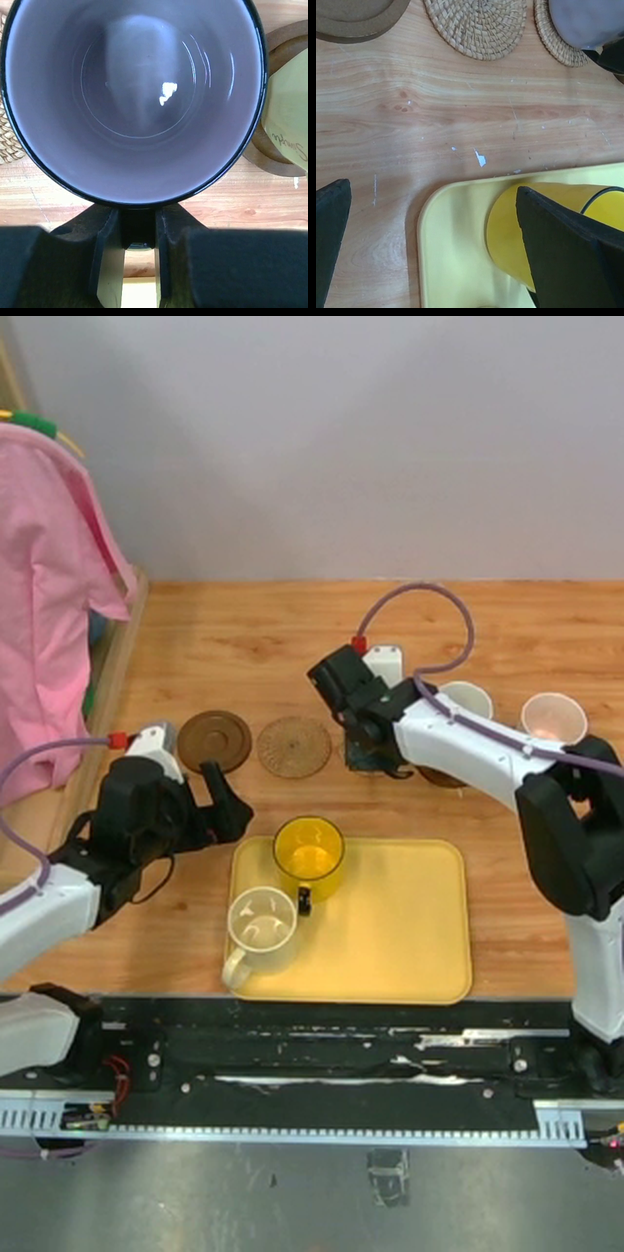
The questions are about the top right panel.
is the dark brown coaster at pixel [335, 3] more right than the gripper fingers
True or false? false
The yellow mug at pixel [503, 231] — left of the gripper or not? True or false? false
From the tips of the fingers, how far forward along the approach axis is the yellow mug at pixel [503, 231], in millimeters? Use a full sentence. Depth-wise, along the approach, the yellow mug at pixel [503, 231] lies in front of the fingers by 14 millimeters.
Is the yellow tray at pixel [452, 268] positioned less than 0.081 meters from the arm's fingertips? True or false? false
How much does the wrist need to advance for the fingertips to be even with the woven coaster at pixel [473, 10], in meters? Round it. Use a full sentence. The woven coaster at pixel [473, 10] lies ahead of the gripper tips, along the gripper axis, by 0.16 meters.
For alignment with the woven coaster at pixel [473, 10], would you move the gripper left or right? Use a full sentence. The side of the gripper that the woven coaster at pixel [473, 10] is on is the right.
